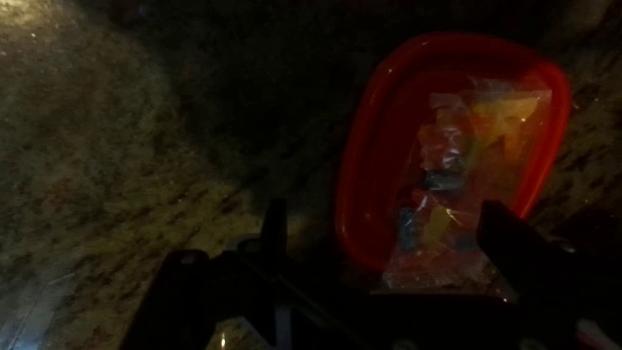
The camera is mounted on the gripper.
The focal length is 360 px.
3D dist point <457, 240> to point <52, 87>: 230 millimeters
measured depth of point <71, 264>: 187 millimeters
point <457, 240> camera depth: 225 millimeters
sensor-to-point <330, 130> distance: 203 millimeters
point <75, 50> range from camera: 151 millimeters
